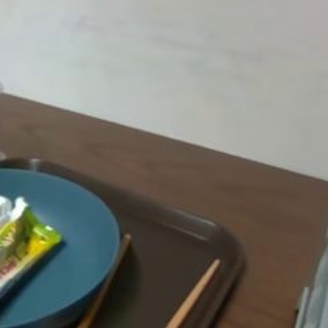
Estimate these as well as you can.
- Quick one: depth of the spot at (x=46, y=121)?
Options: 101.4 cm | 65.8 cm
- 65.8 cm
- What's the z-distance of the spot at (x=37, y=197) from the camera?
Options: 18.1 cm | 26.9 cm | 12.1 cm | 40.0 cm
- 40.0 cm
- What's the camera's distance to the spot at (x=120, y=324)?
Options: 16.5 cm | 31.3 cm
- 31.3 cm
